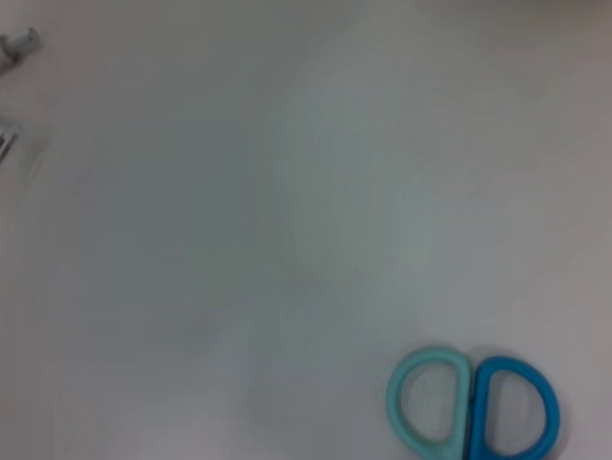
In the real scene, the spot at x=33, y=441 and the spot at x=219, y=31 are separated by 16 cm, point to point.
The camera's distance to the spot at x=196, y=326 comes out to 21 cm.
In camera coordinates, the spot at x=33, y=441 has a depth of 21 cm.
